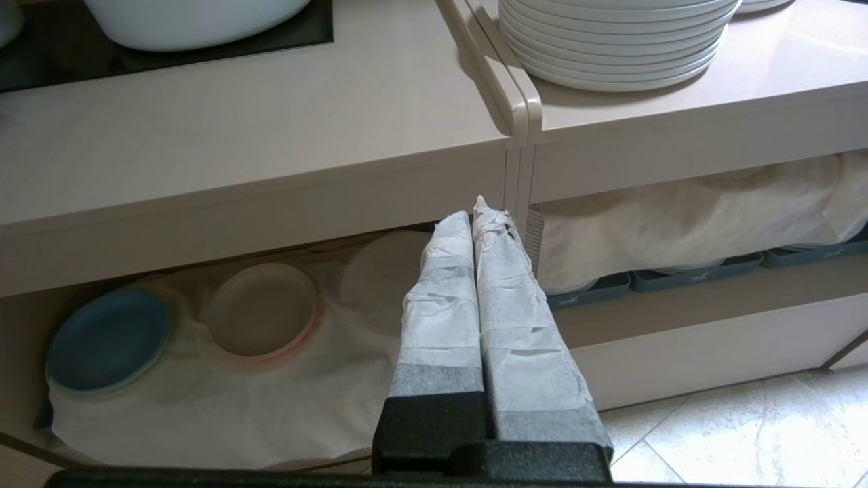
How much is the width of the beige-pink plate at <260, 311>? I'd put it at 19.3 centimetres.
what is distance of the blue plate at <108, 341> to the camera Maybe 77.6 centimetres.
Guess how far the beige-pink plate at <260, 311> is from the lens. The beige-pink plate at <260, 311> sits about 79.8 centimetres away.
